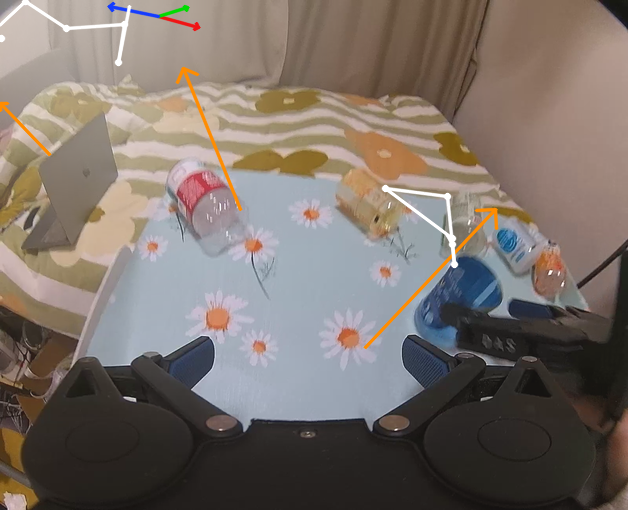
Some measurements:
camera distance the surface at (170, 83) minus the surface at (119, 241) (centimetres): 61
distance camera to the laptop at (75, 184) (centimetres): 48
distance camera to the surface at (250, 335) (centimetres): 27
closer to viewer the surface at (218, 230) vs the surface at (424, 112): surface at (218, 230)
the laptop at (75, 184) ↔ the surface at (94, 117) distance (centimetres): 18
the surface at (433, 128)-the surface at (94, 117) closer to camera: surface at (94, 117)
